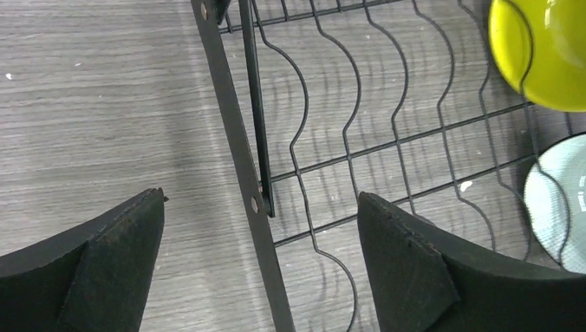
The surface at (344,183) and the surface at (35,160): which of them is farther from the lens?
My answer is the surface at (344,183).
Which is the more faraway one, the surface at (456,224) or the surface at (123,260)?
Looks like the surface at (456,224).
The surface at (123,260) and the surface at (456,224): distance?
I'd say 0.247 m.
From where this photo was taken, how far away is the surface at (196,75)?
0.227 m from the camera.
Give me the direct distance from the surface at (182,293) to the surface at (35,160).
I'd say 0.115 m.
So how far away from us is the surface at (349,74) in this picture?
Approximately 0.258 m.
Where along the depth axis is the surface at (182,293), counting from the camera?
Close to 0.225 m.
